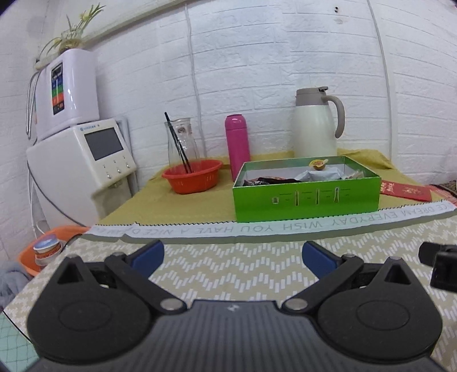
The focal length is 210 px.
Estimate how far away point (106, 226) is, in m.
0.427
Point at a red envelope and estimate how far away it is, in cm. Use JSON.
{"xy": [400, 190], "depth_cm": 39.9}
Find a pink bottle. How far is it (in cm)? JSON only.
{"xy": [235, 123], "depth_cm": 57.2}
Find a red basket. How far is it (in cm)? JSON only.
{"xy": [199, 181], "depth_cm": 55.5}
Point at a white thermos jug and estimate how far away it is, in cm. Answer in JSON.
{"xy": [313, 127], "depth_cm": 51.7}
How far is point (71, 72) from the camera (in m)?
0.450
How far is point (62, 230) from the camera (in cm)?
57.2
